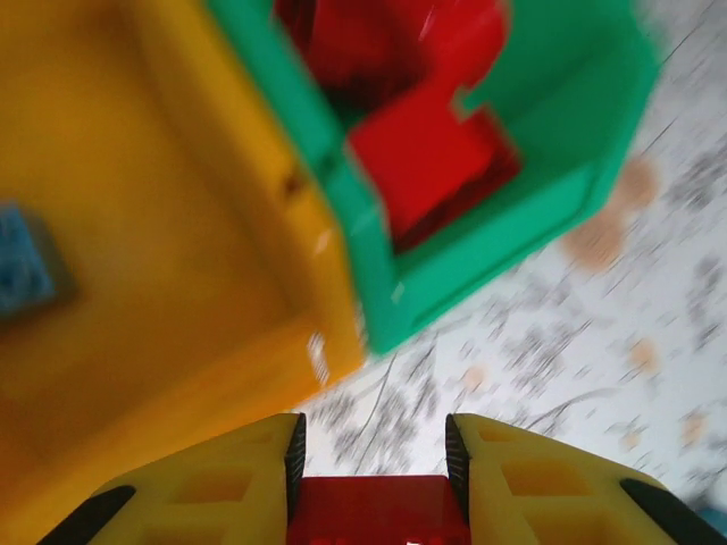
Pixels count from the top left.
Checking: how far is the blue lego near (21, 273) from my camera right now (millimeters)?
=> 136 mm, roughly.
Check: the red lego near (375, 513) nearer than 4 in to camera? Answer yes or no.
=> Yes
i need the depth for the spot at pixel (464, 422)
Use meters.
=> It's 0.083 m away.
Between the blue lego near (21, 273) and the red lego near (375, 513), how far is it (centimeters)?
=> Looks like 13.3 cm.
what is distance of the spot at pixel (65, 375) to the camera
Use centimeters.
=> 15.4 cm.
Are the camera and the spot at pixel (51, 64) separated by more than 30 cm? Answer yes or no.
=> No
